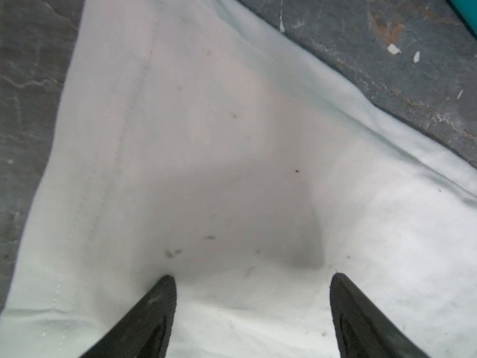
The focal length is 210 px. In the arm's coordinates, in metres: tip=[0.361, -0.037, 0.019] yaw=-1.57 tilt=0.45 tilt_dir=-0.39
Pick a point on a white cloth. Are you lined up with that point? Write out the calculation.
White cloth: pixel (246, 155)
Going straight down, the gripper lands at: (247, 282)
Error right in the picture ≈ -0.001 m
Error up in the picture ≈ 0.058 m
Picture right, in the arm's axes = (cos(yaw), sin(yaw)) = (cos(-1.57), sin(-1.57)) = (0.001, -1.000)
Picture up, in the arm's axes = (-sin(yaw), cos(yaw)) = (1.000, 0.001)
Move = error right · picture right + error up · picture up = -0.001 · (0.001, -1.000) + 0.058 · (1.000, 0.001) = (0.058, 0.001) m
New position = tip + move = (0.361, -0.037) + (0.058, 0.001) = (0.419, -0.036) m
Distance to move = √(0.058² + 0.001²) = 0.058 m
Lined up (within 0.02 m)? 0.058 ≥ 0.02, so no
